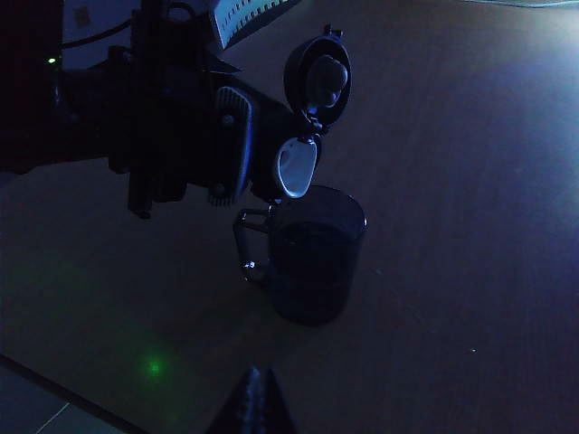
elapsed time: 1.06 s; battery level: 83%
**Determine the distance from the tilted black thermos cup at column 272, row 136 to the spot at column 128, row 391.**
~22.0 centimeters

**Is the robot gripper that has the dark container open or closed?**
Closed around the container

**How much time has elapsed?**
The elapsed time is 1.06 s.

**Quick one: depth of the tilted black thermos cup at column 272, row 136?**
~28.2 centimeters

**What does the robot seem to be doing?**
It seems to be pouring from a flip-lid container into a clear mug.

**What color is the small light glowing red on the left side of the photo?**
It's green, not red

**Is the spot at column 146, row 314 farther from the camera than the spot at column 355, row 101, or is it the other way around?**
The spot at column 355, row 101

